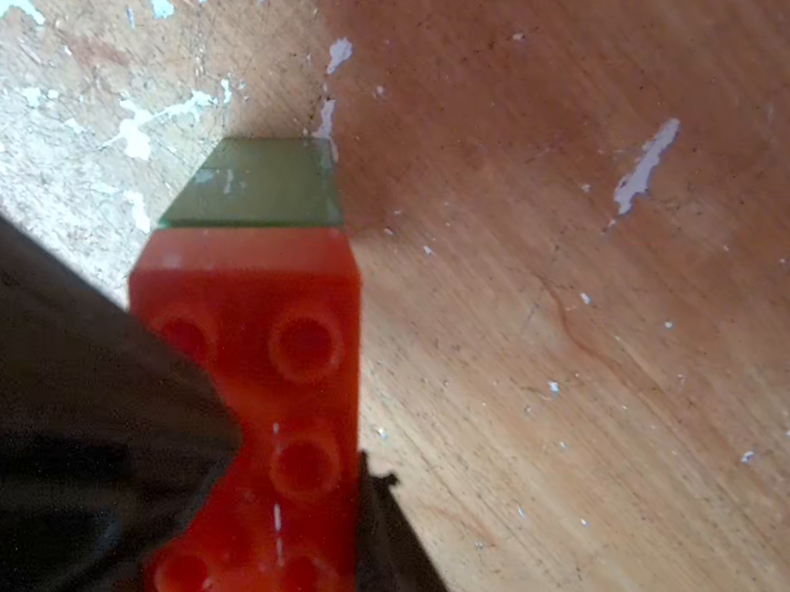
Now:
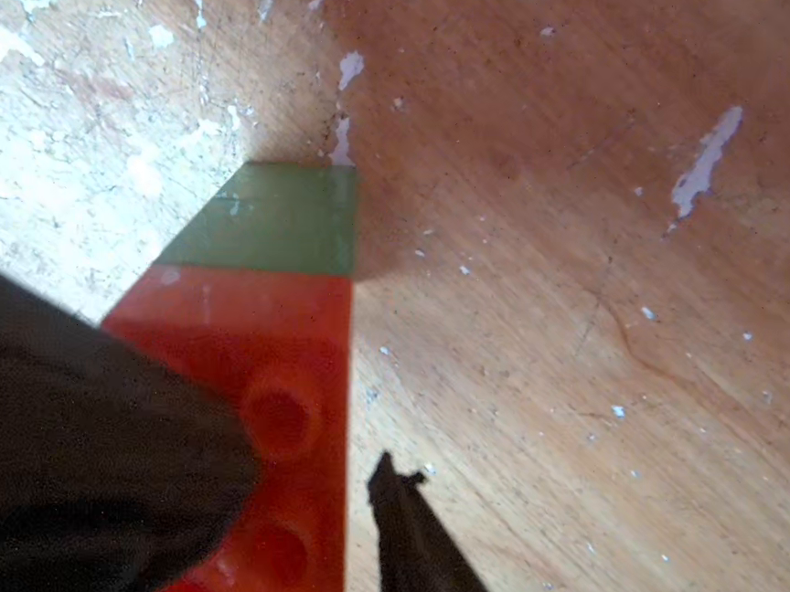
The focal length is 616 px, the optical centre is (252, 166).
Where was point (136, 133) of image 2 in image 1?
[130, 98]
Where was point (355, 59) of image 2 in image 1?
[343, 46]
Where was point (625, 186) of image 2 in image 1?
[575, 183]
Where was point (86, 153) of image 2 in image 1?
[79, 113]
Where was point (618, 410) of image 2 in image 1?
[553, 386]
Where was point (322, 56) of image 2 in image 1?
[313, 40]
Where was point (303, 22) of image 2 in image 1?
[298, 6]
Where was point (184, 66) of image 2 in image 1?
[182, 37]
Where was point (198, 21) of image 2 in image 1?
out of view
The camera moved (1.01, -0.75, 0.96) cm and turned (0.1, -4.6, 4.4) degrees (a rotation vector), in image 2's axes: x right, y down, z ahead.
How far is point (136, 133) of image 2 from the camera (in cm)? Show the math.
Match in image 1: (130, 98)
Lens distortion: small
Corrected for the turn = (130, 98) rotated by (-0.1, 4.6, -4.4) degrees = (176, 108)
Parallax in x = 176 − 136 = 40 px
Pixels from centre = 176 − 252 = -76 px
Depth = (focal length × move right − pixels from centre × move ahead) ÷ parallax = (616 × 1.01 − (-76) × 0.96) ÷ 40 = (622.16 − (-72.96)) ÷ 40 = 695.12 ÷ 40 = 17.4 cm
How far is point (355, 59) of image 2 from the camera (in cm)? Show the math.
Match in image 1: (343, 46)
Lens distortion: small
Corrected for the turn = (343, 46) rotated by (-0.1, 4.6, -4.4) degrees = (385, 37)
Parallax in x = 385 − 355 = 30 px
Pixels from centre = 385 − 252 = 133 px
Depth = (focal length × move right − pixels from centre × move ahead) ÷ parallax = (616 × 1.01 − 133 × 0.96) ÷ 30 = (622.16 − 127.68) ÷ 30 = 494.48 ÷ 30 = 16.5 cm
